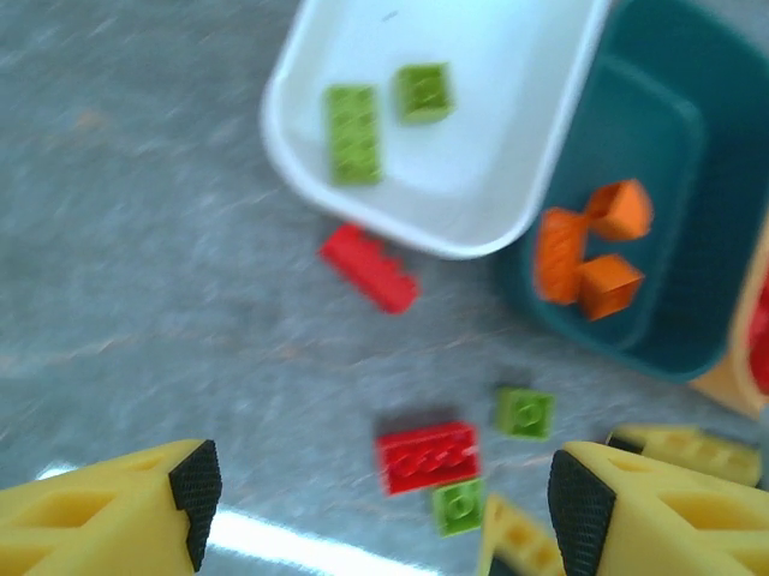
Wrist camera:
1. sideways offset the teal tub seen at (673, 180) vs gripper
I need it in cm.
right by 23.4 cm
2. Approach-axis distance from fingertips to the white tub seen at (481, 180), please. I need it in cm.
about 26.6 cm
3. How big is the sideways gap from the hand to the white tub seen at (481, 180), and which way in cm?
right by 6.7 cm
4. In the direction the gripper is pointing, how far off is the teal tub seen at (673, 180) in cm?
about 31.6 cm
